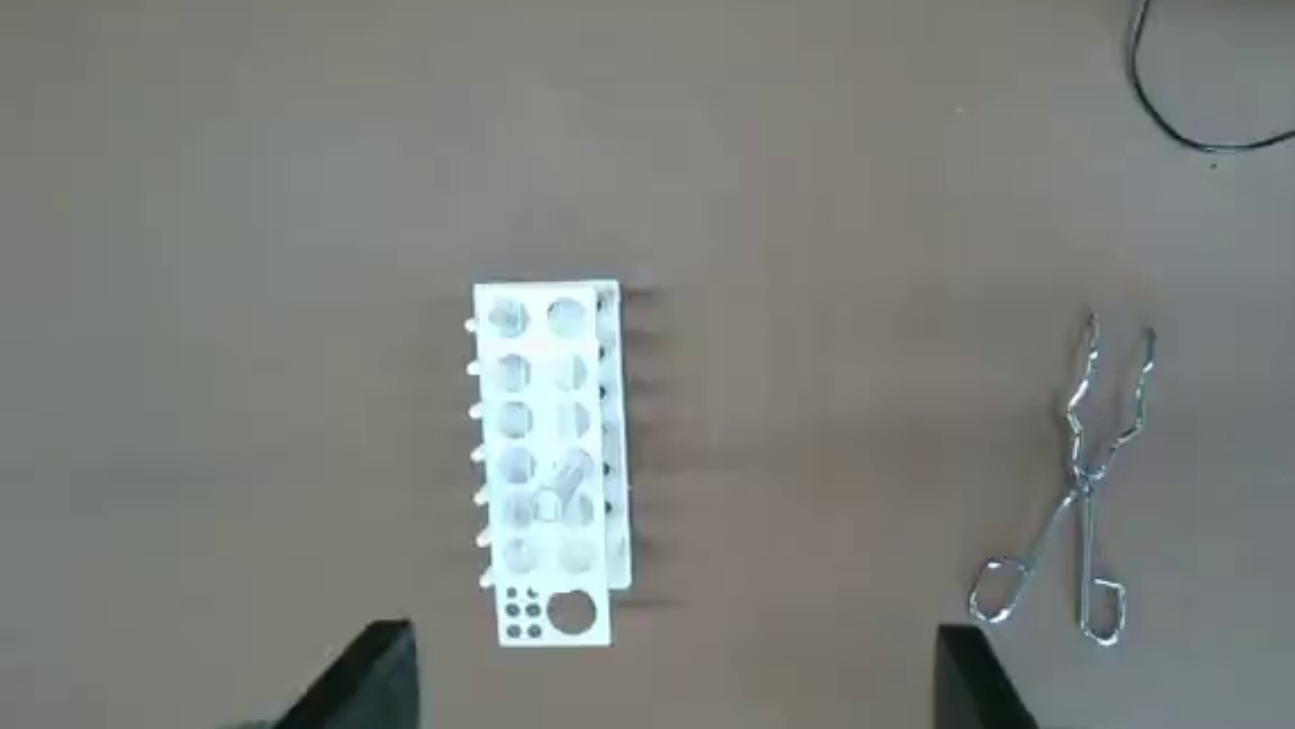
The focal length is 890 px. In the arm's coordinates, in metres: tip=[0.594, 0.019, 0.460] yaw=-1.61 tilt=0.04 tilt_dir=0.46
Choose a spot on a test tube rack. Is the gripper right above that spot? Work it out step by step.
Test tube rack: pixel (550, 462)
Where the gripper would land: (740, 361)
Error right in the picture ~ -0.112 m
Error up in the picture ~ -0.050 m
Picture right, in the arm's axes = (cos(yaw), sin(yaw)) = (cos(-1.61), sin(-1.61)) = (-0.039, -0.999)
Picture up, in the arm's axes = (-sin(yaw), cos(yaw)) = (0.999, -0.039)
Move = error right * picture right + error up * picture up = -0.112 * (-0.039, -0.999) + (-0.050) * (0.999, -0.039) = (-0.046, 0.114) m
Target = tip + move = (0.594, 0.019) + (-0.046, 0.114) = (0.548, 0.133) m
Length of the move = sqrt((-0.046)**2 + 0.114**2) = 0.123 m
Lined up (within 0.02 m)? 0.123 >= 0.02, so no
